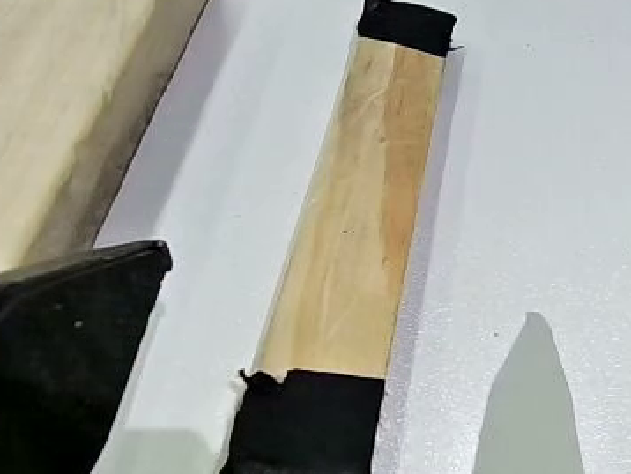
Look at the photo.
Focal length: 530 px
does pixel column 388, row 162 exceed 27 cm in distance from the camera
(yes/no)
no
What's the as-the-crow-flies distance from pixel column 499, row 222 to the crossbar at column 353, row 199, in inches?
approximately 1.7 in
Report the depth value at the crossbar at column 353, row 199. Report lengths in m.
approximately 0.129 m
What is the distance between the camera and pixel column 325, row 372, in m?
approximately 0.112 m
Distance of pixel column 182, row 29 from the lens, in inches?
approximately 6.4 in
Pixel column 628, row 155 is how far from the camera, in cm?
approximately 15.0 cm
